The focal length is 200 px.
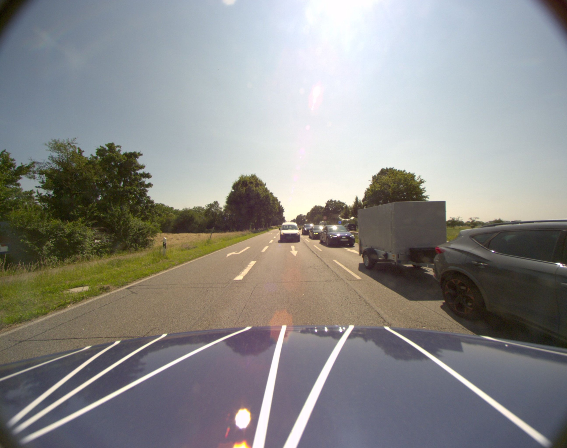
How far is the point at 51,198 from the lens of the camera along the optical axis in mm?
17965

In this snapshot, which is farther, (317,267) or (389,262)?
(317,267)

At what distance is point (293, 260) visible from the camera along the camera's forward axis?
937 cm

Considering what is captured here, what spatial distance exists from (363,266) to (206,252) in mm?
9040

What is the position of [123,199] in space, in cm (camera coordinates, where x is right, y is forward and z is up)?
(-1733, 2147, 286)

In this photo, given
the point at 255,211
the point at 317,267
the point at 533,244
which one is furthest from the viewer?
the point at 255,211

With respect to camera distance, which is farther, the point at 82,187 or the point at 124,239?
the point at 82,187

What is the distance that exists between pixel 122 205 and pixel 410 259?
23.8 metres

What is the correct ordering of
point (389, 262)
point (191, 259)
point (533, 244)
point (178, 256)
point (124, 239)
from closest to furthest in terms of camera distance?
point (533, 244) → point (389, 262) → point (191, 259) → point (178, 256) → point (124, 239)

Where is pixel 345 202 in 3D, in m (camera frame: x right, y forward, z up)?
(24.21, 78.49, 9.53)

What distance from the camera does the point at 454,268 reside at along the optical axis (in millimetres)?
3219

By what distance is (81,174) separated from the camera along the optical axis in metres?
18.6

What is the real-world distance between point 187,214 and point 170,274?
63226 millimetres

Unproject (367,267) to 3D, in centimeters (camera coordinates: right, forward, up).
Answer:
(273, 652, -136)

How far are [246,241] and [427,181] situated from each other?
30.7 meters

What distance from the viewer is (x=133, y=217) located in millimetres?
20126

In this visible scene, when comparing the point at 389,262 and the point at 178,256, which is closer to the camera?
the point at 389,262

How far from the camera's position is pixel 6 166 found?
74.5ft

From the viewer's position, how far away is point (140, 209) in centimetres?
2006

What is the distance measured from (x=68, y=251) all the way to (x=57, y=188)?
741cm

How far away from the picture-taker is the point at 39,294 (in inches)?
223

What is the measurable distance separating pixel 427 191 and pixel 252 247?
33.4 metres

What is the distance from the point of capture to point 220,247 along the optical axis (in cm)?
1461
